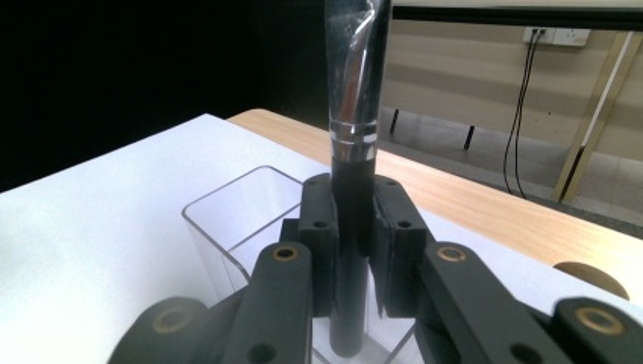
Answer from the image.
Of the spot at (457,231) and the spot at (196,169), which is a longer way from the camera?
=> The spot at (196,169).
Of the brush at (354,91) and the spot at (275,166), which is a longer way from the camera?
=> The spot at (275,166).
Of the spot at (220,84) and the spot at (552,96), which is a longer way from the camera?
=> The spot at (552,96).
